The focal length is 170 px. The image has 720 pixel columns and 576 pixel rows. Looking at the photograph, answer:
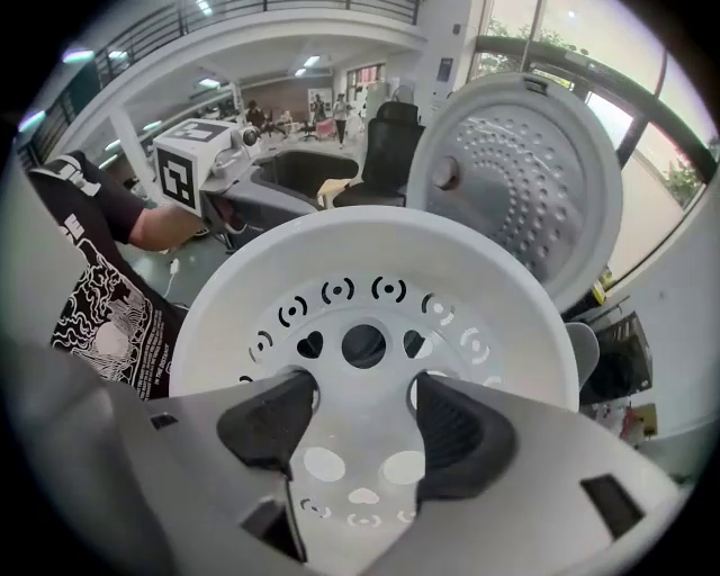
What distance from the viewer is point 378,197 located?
59.04 inches

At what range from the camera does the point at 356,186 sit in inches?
63.85

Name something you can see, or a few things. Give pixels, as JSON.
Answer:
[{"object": "steamer tray", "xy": [371, 281]}]

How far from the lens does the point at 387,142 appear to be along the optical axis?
4.142 ft
